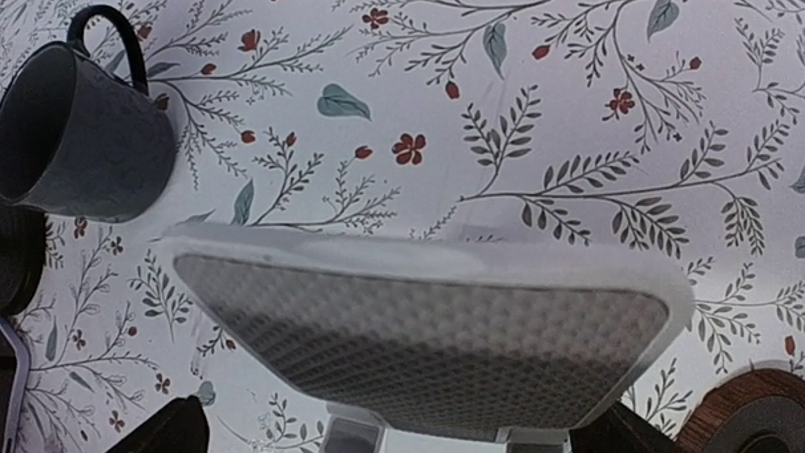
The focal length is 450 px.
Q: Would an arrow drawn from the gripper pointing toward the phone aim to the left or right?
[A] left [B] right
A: A
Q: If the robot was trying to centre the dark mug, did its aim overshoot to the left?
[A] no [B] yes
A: A
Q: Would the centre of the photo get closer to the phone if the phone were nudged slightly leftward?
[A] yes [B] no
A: B
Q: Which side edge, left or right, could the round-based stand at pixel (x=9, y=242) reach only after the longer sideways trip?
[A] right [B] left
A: A
